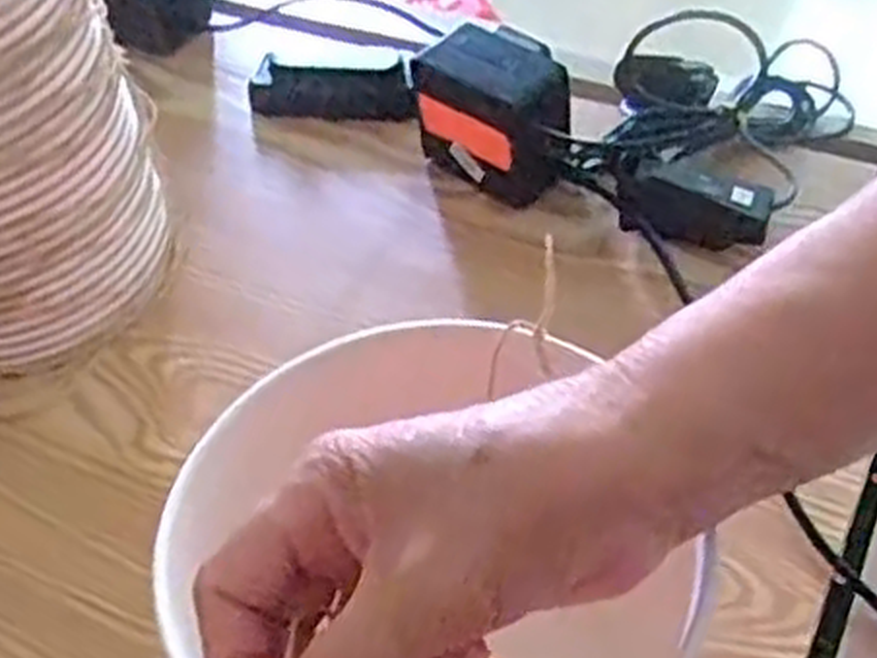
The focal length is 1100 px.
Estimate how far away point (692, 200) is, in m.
0.560
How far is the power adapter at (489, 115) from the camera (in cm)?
60.9
